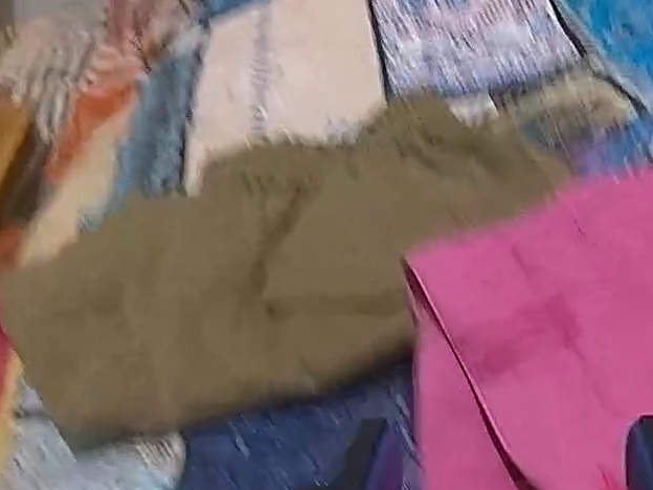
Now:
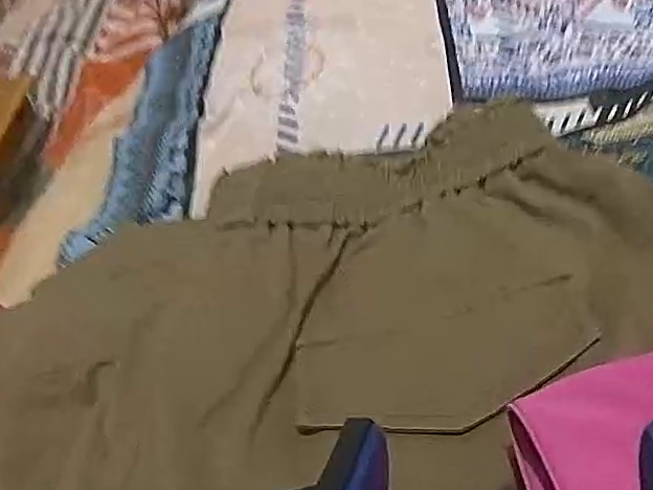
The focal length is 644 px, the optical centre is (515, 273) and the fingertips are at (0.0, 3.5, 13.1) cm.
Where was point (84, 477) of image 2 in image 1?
[109, 358]
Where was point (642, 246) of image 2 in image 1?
[508, 177]
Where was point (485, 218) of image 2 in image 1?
[400, 172]
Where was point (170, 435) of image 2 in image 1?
[173, 325]
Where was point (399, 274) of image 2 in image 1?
[339, 213]
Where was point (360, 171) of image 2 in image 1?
[312, 151]
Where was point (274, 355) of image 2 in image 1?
[250, 271]
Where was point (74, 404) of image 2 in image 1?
[99, 316]
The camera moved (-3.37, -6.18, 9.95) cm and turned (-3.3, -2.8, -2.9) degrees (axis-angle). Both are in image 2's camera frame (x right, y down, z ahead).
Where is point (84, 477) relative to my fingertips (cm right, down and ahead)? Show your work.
Match in image 1: (109, 358)
Lens distortion: too large to triangulate
Estimated depth ≈ 20.0 cm
Right of the camera ≈ -16.8 cm
Down from the camera ≈ 8.0 cm
Offset = (right, down, depth) - fingertips = (-16.8, 8.0, 20.0) - (0.0, 3.5, 13.1) = (-16.8, 4.5, 6.9) cm
Between the fingers? no
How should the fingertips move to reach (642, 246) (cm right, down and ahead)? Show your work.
Match in image 1: (508, 177)
Lens distortion: small
Without the rotation = (508, 177) rotated by (3.3, 2.8, 2.9) degrees = (545, 139)
Parallax in y = 139 - 246 = -107 px
Pixels from centre = 139 - 273 = -134 px
Depth = (focal length · move down - pixels from centre · move ahead) / parallax = (644 · (-6.18) - (-134) · 9.95) / (-107) = (-3979.92 - (-1333.3)) / (-107) = -2646.62 / (-107) = 24.7 cm
Right of the camera = (x - centre x) · depth / focal length = (642 - 515) · 24.7 / 644 = 4.9 cm
Down from the camera = (y - centre y) · depth / focal length = (246 - 273) · 24.7 / 644 = -1.0 cm
Offset = (right, down, depth) - fingertips = (4.9, -1.0, 24.7) - (0.0, 3.5, 13.1) = (4.9, -4.5, 11.6) cm
Between the fingers? no
